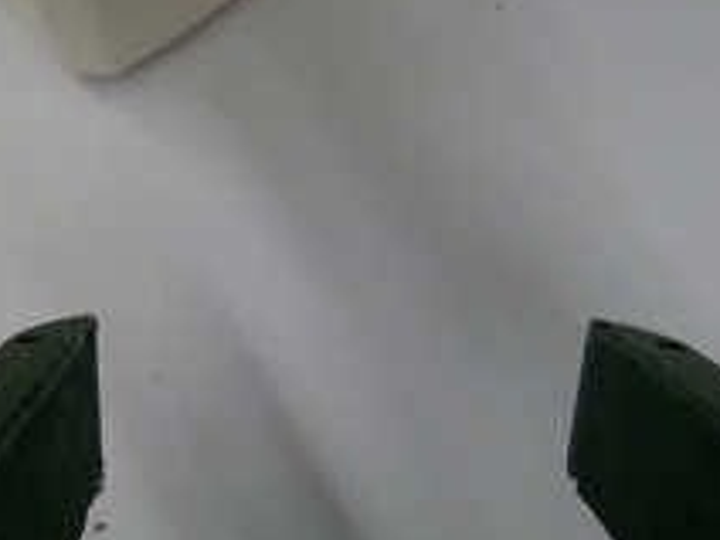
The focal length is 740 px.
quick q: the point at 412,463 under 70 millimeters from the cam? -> nope
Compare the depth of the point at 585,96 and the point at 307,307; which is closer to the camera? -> point at 307,307
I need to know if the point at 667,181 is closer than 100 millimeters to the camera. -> nope
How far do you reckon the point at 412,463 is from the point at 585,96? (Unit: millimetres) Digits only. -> 98
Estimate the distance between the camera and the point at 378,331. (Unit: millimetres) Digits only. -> 165
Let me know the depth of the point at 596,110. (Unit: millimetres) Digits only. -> 188
